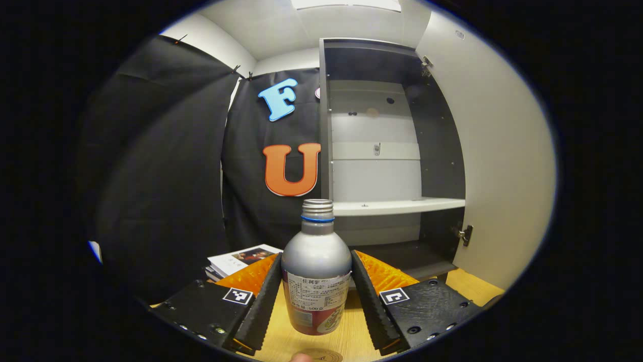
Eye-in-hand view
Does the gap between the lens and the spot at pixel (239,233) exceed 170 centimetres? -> no
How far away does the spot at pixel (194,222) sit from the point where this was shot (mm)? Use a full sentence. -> From the lens, the spot at pixel (194,222) is about 583 millimetres away.
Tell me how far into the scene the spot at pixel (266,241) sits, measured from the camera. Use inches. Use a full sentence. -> Along the camera's viewing axis, the spot at pixel (266,241) is 29.5 inches out.
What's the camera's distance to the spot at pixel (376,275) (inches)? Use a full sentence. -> From the viewpoint of this photo, the spot at pixel (376,275) is 3.5 inches away.
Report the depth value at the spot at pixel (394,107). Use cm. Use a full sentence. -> The distance between the lens and the spot at pixel (394,107) is 57.3 centimetres.
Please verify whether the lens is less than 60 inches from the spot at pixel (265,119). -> yes
